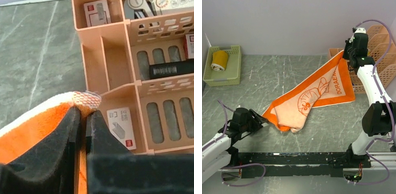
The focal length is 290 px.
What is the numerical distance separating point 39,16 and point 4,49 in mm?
79

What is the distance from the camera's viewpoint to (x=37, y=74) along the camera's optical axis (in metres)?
0.44

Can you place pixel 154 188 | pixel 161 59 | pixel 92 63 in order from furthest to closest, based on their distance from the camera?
pixel 161 59
pixel 92 63
pixel 154 188

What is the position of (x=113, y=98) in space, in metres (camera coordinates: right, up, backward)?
(0.022, -0.002, -0.379)

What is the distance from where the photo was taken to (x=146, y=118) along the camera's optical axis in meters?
0.41

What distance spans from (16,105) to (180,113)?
24.1 centimetres

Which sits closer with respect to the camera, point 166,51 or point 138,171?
point 138,171

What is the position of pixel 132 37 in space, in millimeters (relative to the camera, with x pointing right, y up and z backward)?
(49, 84, -396)

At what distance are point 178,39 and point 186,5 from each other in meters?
0.06

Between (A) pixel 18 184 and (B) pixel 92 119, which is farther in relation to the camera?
(B) pixel 92 119

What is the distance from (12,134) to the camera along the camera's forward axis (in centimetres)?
17.3

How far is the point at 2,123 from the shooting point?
16.97 inches

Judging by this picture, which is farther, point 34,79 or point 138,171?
point 34,79

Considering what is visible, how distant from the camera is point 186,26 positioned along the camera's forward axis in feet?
1.29

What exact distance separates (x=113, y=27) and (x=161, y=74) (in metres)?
0.10

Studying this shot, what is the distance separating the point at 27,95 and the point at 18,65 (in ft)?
0.17

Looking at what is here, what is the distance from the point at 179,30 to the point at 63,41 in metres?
0.18

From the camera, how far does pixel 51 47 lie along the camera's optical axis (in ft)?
1.47

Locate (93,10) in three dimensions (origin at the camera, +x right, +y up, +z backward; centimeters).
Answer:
(-0.6, 13.4, -43.4)

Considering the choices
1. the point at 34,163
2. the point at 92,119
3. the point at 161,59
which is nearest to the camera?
the point at 34,163

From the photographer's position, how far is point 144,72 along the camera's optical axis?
42.5 centimetres

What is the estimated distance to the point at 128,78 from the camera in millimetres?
413

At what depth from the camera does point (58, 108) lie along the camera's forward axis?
0.510 ft
